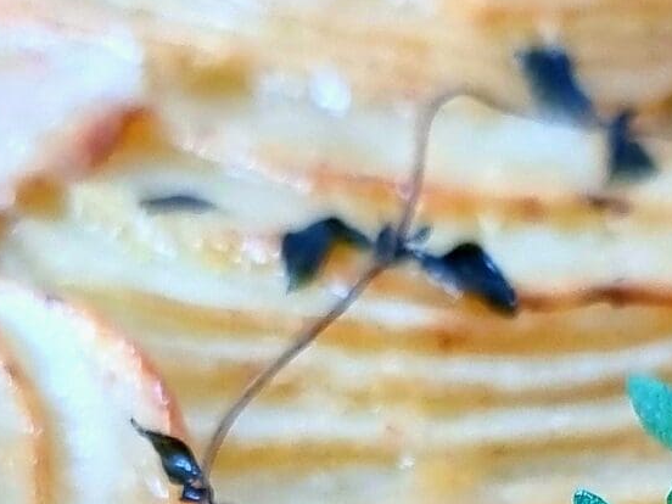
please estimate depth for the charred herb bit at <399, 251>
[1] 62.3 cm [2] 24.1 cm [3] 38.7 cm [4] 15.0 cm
[2]
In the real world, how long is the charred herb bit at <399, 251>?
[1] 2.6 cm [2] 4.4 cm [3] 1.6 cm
[3]
